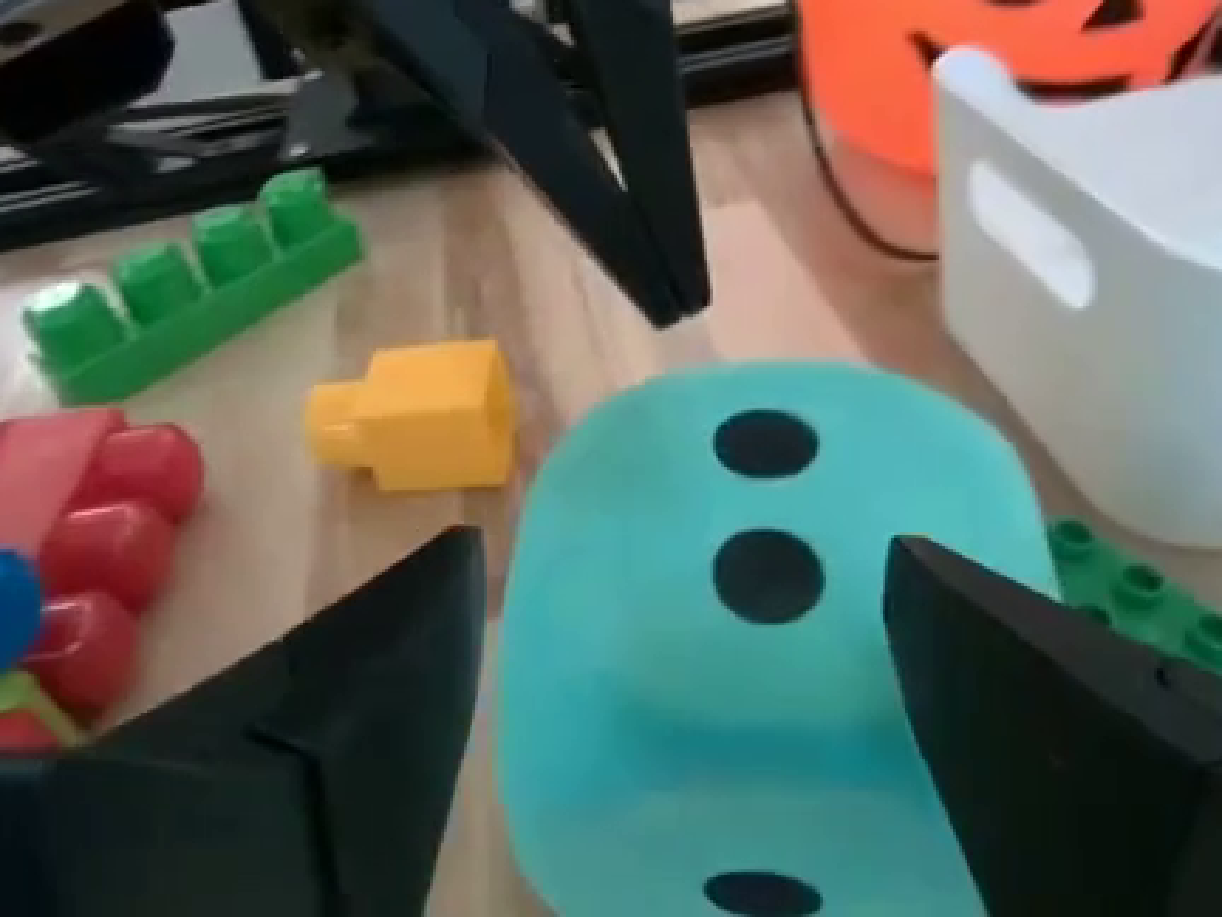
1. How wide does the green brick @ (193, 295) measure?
Approximately 1.6 inches.
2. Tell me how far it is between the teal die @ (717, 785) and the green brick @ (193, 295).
Approximately 11.5 inches.
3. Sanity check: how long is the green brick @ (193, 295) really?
Approximately 4.9 inches.
